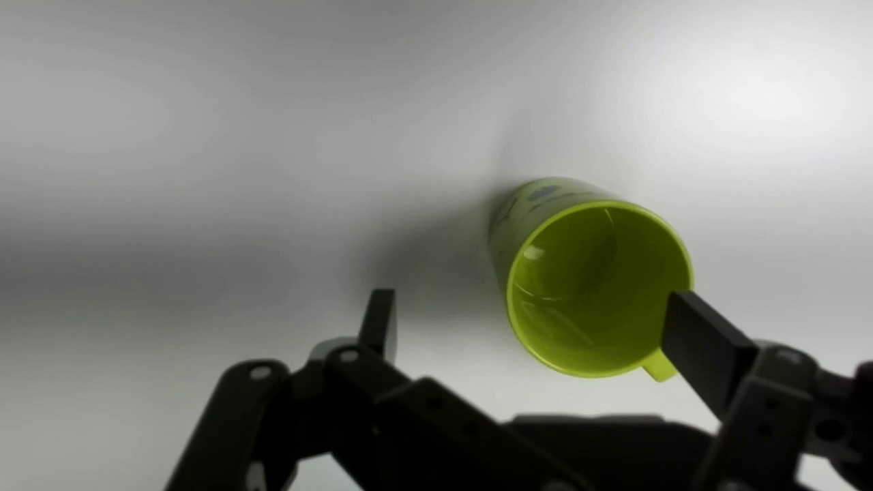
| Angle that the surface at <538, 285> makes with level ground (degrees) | 2 |
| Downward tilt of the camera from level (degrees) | 74 |
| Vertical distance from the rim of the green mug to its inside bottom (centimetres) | 9.0 |
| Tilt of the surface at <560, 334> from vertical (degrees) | 3 |
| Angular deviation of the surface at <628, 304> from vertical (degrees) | 3 |
